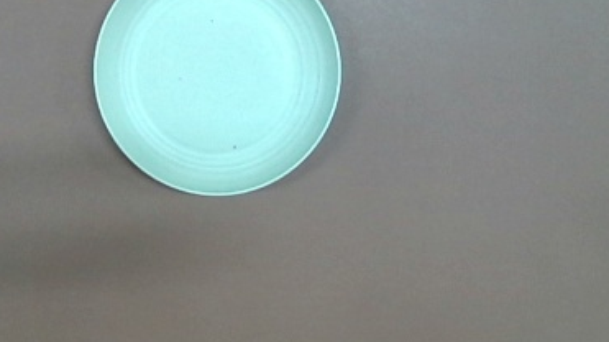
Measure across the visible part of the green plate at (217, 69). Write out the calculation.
Actual size ≈ 22.9 cm
Edges: (92, 72), (340, 72)
Apparent size = 340 − 92 = 248 px
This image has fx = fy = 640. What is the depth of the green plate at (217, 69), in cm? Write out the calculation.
Depth = focal length × actual size / apparent size = 640 × 22.9 / 248 = 59.1 cm
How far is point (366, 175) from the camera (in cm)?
61.6
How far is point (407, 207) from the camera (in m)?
0.620
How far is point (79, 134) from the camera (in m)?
0.608
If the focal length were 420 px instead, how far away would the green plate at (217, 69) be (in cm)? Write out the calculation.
Depth = focal length × actual size / apparent size = 420 × 22.9 / 248 = 38.8 cm
